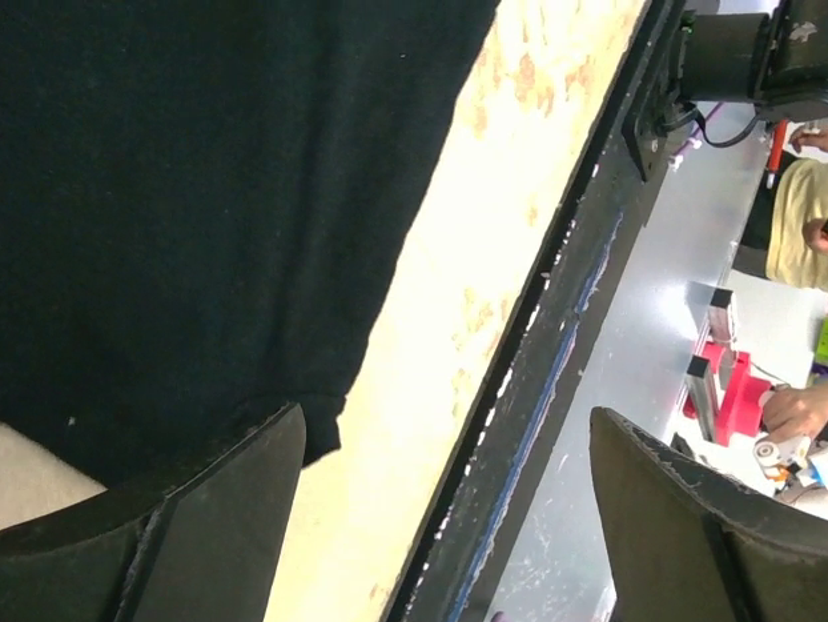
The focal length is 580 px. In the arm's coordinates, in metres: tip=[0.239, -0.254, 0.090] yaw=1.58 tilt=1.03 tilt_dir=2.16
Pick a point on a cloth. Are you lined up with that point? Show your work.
Cloth: at (169, 156)
Spot straight below the gripper: (263, 349)
Error right in the image ≈ -0.022 m
Error up in the image ≈ 0.062 m
Image right, in the arm's axes = (cos(yaw), sin(yaw)) = (cos(1.58), sin(1.58)) = (-0.009, 1.000)
Image up, in the arm's axes = (-sin(yaw), cos(yaw)) = (-1.000, -0.009)
Move = error right × image right + error up × image up = -0.022 × (-0.009, 1.000) + 0.062 × (-1.000, -0.009) = (-0.062, -0.023) m
Goal = tip + move = (0.239, -0.254) + (-0.062, -0.023) = (0.177, -0.277) m
Distance to move = √((-0.062)² + (-0.023)²) = 0.066 m
Lined up (within 0.02 m)? 0.066 ≥ 0.02, so no
